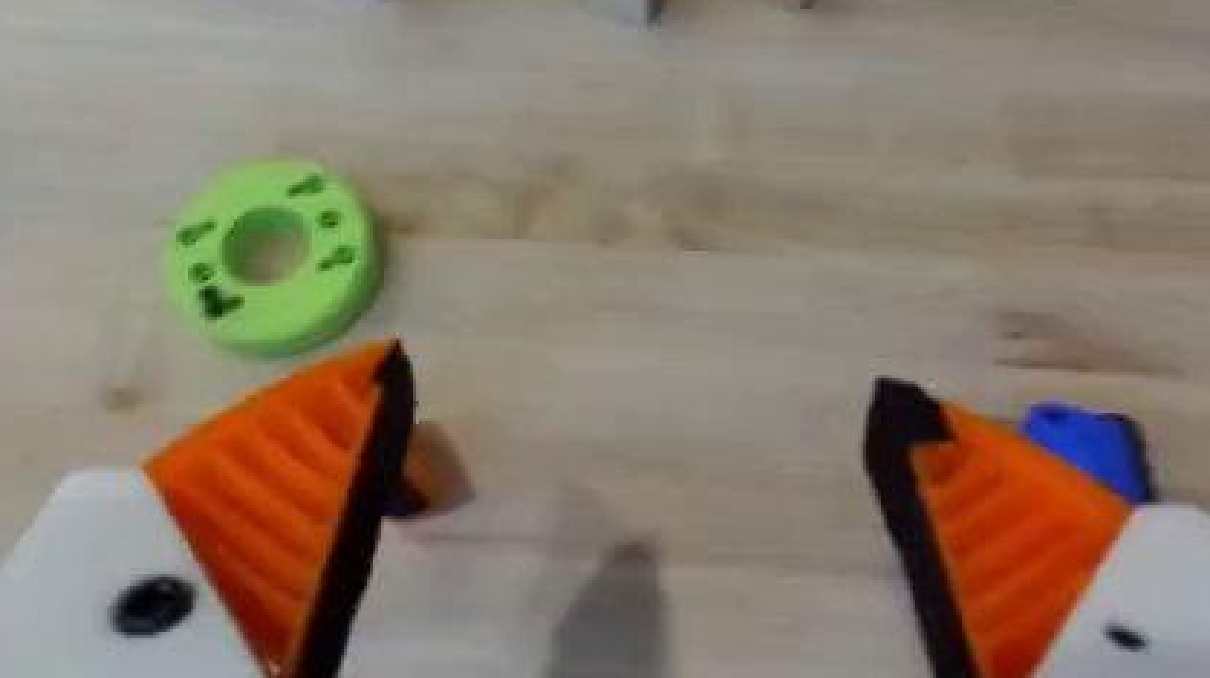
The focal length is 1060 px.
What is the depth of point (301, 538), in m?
0.155
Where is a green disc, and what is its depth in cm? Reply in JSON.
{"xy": [272, 261], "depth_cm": 46.4}
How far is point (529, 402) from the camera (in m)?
0.438
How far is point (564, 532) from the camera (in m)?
0.417
